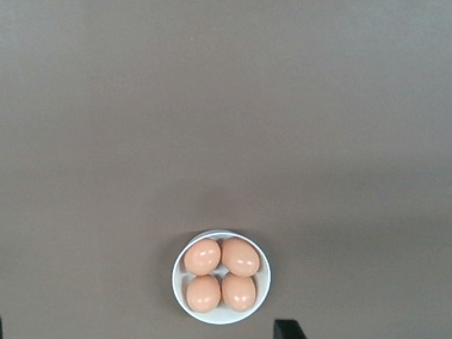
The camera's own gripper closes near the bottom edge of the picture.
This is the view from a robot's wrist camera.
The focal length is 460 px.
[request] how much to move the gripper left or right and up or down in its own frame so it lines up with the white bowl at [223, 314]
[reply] Move the gripper 7.7 cm to the right and 17.3 cm down.
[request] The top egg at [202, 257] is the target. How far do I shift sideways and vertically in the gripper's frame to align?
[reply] The alignment correction needed for the top egg at [202, 257] in the gripper frame is 5.0 cm to the right and 9.9 cm down.
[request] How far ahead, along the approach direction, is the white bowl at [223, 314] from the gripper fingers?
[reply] About 38.1 cm, forward only.
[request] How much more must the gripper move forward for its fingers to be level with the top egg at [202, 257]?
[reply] Roughly 37.4 cm.
